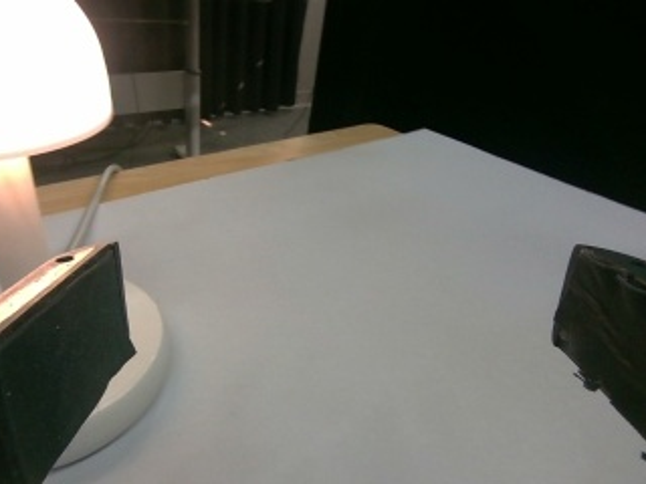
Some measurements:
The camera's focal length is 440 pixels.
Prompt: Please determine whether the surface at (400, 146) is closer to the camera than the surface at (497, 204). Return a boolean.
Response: false

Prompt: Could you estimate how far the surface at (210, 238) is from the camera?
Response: around 35.7 centimetres

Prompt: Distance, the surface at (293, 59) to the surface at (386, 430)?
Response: around 228.5 centimetres

